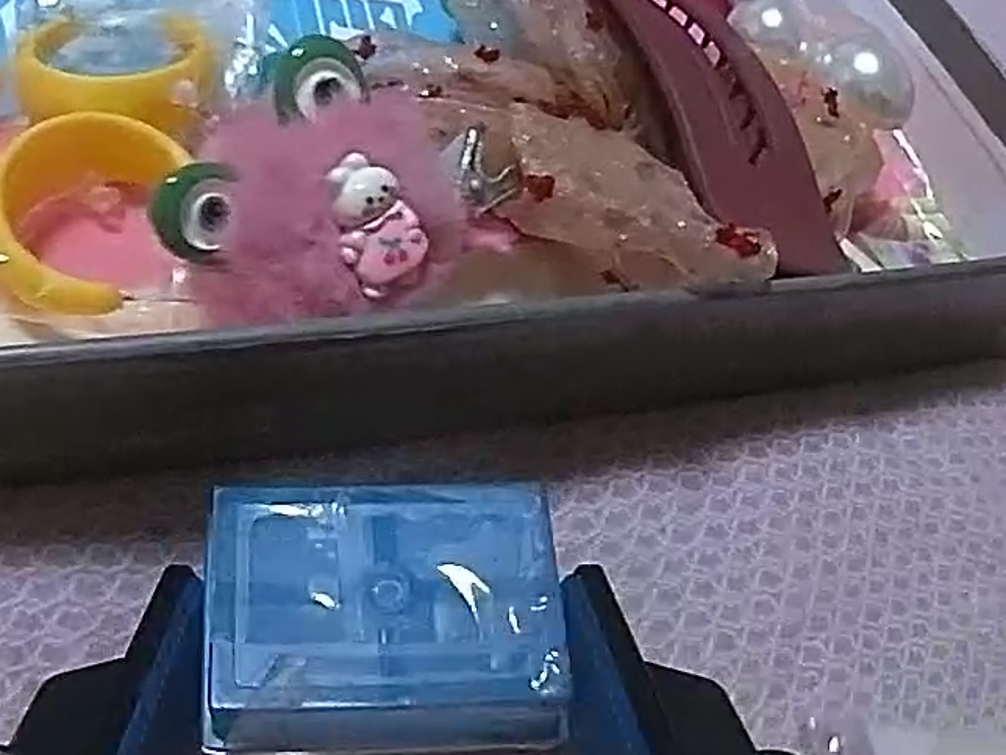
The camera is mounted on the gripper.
**9.8cm: is the small blue box wider than that? Return a boolean.**
false

**What is the distance between the camera and the small blue box in centimeters?**
10.5cm

